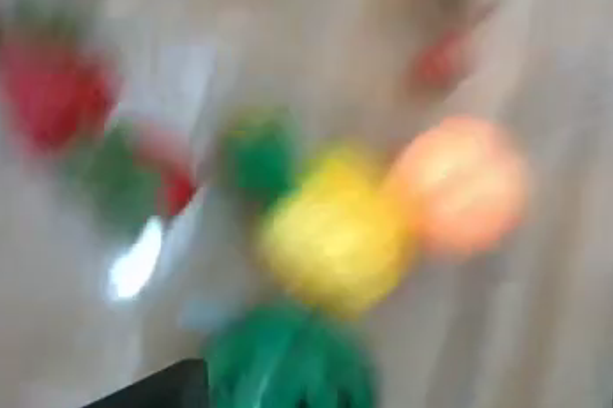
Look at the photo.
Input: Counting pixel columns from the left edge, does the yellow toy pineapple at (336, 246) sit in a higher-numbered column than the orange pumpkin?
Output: no
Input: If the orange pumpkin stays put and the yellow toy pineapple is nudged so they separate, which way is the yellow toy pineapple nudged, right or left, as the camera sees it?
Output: left
